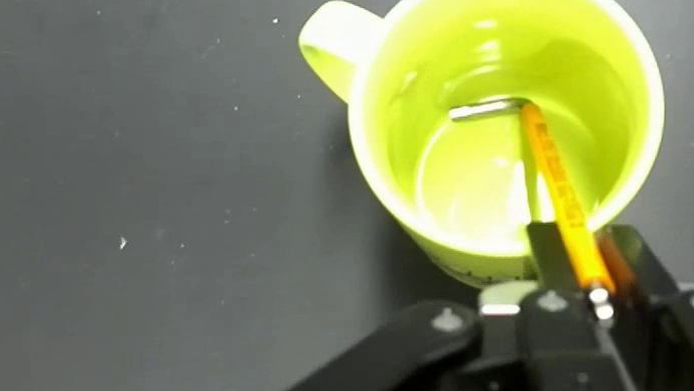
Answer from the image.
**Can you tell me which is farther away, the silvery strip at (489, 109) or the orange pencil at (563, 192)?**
silvery strip

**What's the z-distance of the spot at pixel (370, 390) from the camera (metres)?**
0.103

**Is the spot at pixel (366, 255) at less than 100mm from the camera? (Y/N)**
N

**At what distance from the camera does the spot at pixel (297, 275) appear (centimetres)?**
30.1

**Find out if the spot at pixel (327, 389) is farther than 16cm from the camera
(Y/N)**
N

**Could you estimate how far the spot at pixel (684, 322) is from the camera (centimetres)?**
11.5

